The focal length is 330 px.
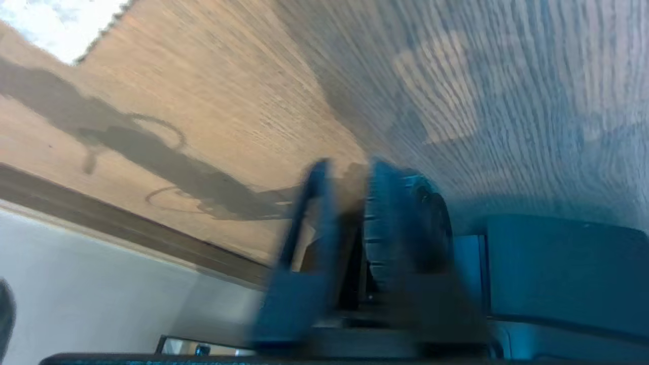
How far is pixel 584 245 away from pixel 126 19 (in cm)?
48.6

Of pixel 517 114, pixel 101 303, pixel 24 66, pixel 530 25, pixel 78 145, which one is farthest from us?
pixel 101 303

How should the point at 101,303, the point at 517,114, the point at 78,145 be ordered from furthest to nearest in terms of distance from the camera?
1. the point at 101,303
2. the point at 78,145
3. the point at 517,114

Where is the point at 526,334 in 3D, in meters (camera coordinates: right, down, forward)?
(0.150, 0.111, 0.243)

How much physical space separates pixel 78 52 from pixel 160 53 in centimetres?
8.4

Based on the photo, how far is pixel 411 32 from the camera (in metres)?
0.230

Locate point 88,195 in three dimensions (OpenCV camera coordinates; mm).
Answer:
(-475, 18, 652)

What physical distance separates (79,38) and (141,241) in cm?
52.8

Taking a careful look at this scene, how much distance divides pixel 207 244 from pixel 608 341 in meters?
0.779

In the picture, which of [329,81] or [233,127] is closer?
[329,81]

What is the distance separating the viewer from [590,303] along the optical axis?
1.010 ft

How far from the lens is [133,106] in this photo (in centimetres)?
37.1

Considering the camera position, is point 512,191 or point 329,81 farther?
point 512,191

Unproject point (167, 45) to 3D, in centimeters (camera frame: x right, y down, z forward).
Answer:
(-13.6, -12.1, 27.9)

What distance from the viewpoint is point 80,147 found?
1.608ft

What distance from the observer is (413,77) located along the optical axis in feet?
0.872

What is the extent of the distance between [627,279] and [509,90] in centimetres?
23.4

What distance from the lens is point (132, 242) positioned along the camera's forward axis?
2.294 ft

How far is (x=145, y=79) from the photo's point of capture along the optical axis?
0.324 m

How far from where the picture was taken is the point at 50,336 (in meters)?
0.582

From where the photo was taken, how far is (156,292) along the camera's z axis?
73.2cm

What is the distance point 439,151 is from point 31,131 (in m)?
0.556

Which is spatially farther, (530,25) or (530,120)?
(530,120)
